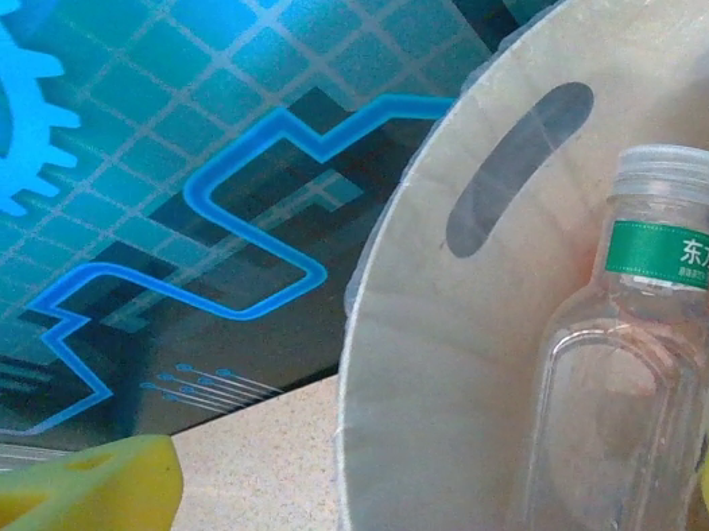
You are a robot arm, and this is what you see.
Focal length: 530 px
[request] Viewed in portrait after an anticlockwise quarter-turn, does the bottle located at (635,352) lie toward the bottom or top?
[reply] top
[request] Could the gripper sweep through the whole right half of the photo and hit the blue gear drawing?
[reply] no
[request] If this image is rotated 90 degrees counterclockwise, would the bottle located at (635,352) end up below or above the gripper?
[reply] above
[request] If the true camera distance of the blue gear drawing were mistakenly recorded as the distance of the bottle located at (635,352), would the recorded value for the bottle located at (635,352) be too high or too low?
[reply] too high
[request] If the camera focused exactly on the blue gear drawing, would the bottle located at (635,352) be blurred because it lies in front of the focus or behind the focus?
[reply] in front of the focus
